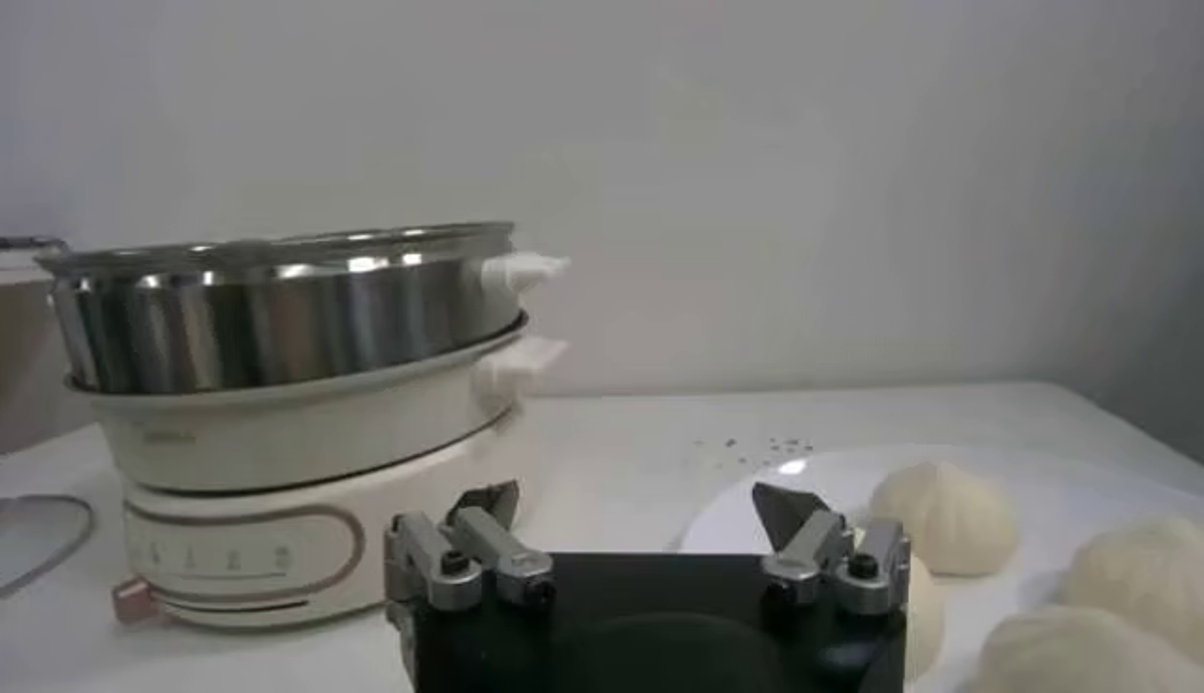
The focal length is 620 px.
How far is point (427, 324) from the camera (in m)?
0.347
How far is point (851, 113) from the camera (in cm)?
64.6
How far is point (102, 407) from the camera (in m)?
0.321
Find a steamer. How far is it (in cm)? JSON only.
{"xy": [303, 385], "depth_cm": 31.0}
